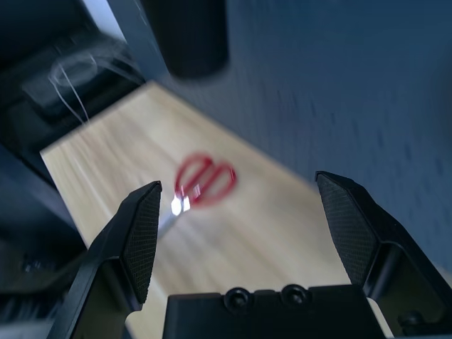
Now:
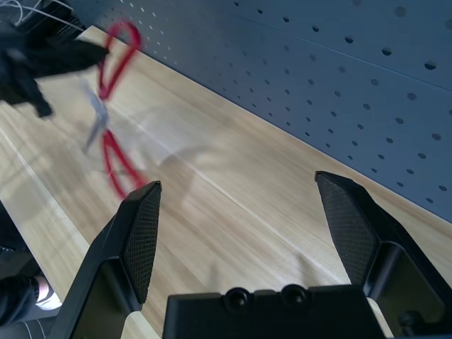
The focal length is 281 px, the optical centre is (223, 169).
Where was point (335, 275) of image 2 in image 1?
hidden
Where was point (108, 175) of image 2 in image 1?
hidden
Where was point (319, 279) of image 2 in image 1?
hidden
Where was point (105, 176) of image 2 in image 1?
hidden
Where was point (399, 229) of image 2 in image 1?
on the gripper
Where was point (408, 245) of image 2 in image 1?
on the gripper
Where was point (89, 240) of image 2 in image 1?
hidden
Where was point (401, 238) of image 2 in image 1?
on the gripper
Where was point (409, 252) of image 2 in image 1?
on the gripper
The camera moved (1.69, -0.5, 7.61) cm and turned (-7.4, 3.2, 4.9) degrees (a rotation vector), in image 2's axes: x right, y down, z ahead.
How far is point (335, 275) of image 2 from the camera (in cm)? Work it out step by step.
Same point in image 1: hidden, so can't triangulate
Depth ≈ 26.1 cm
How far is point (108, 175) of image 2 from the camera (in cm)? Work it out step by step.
Same point in image 1: hidden, so can't triangulate
Depth ≈ 37.2 cm
